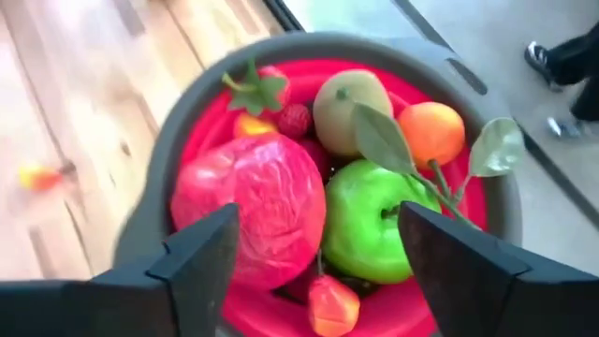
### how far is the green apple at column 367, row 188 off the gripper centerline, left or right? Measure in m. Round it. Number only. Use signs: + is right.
0.03

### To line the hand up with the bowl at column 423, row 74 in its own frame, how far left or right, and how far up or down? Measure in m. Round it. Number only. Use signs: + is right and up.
(0.07, 0.04)

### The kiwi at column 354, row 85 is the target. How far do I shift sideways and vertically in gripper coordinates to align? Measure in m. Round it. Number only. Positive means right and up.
(0.02, 0.04)

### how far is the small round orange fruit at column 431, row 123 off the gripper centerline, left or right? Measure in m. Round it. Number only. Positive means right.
0.07

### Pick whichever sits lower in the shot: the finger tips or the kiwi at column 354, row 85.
the finger tips

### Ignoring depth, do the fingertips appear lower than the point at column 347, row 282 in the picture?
no

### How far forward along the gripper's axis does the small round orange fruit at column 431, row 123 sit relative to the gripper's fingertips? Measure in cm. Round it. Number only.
8

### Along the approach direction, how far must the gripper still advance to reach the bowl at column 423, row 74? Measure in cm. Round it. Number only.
11

